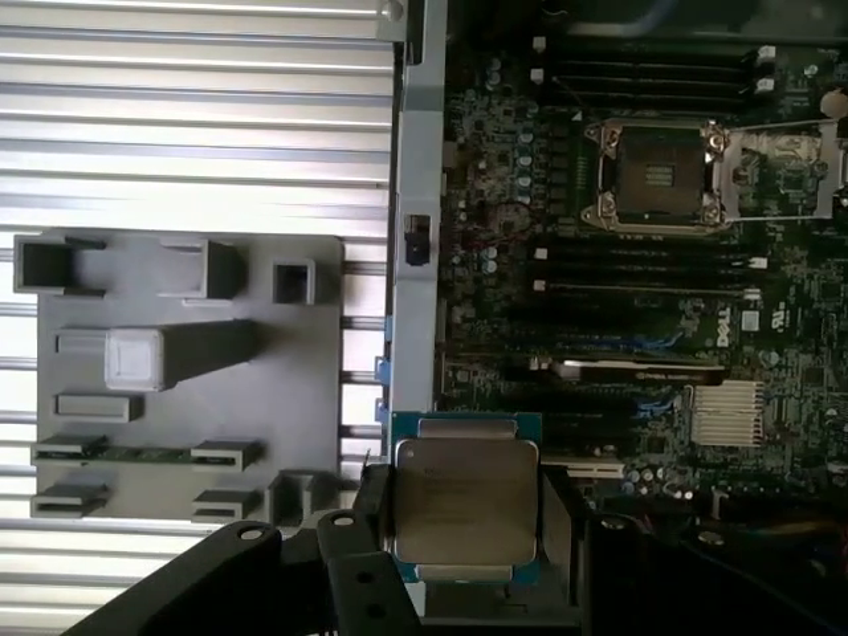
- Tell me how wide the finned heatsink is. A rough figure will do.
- 47 millimetres
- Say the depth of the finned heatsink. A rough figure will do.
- 351 millimetres
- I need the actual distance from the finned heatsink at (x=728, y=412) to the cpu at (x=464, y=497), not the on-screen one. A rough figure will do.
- 275 millimetres
